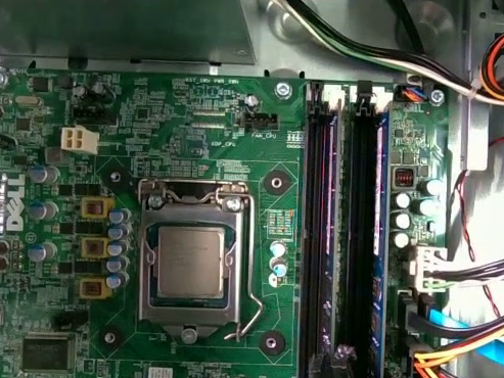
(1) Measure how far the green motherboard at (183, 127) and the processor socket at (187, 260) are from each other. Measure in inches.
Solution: 2.4
